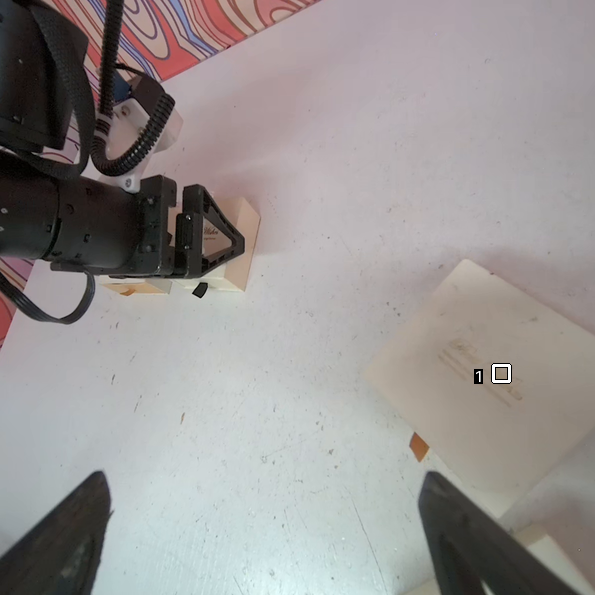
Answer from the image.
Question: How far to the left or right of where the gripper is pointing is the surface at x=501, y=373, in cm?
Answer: 12.4 centimeters to the right

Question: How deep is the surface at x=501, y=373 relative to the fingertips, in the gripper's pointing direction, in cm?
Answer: 7.9 centimeters

